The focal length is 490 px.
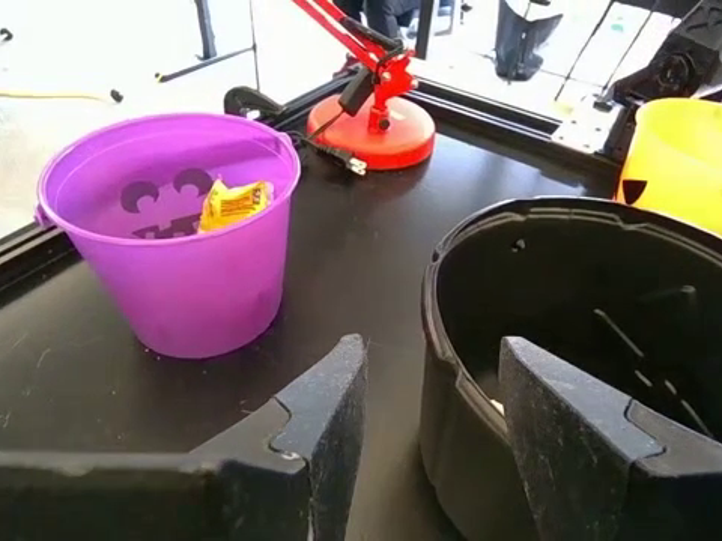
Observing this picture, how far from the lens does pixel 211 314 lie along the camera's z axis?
0.299m

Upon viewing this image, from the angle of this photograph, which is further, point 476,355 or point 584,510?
point 476,355

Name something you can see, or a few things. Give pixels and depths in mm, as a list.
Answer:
- purple bucket (175, 226): 382 mm
- black bucket (641, 346): 281 mm

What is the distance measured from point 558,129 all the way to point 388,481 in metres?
0.477

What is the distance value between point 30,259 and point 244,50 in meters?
2.786

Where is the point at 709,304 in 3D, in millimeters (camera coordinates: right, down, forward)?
(180, 17, 244)

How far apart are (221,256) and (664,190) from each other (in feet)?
1.085

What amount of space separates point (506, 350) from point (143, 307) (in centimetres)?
24.7

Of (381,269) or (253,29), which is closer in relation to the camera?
(381,269)

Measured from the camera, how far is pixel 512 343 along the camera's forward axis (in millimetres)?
98

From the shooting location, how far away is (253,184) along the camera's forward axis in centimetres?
36.1

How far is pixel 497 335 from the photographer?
0.995ft

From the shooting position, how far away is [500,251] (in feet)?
0.856

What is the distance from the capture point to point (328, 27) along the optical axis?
1.460ft

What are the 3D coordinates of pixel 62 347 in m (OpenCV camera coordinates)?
(-0.203, 0.053, 0.334)

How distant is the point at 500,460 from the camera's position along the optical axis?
16.5cm

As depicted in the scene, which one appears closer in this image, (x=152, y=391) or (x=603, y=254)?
(x=603, y=254)

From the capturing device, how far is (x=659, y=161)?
36.5 centimetres
